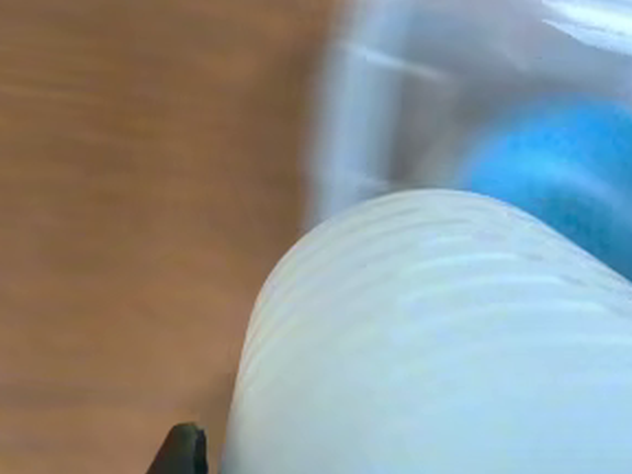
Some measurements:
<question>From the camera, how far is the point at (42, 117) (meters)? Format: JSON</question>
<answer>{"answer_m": 0.366}</answer>
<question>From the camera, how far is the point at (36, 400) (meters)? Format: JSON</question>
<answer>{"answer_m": 0.349}</answer>
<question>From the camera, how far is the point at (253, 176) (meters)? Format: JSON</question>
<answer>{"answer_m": 0.392}</answer>
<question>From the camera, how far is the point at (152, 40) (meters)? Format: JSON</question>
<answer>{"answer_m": 0.387}</answer>
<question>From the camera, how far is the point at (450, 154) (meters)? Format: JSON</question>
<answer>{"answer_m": 0.421}</answer>
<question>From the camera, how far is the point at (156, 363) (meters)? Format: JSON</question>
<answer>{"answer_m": 0.367}</answer>
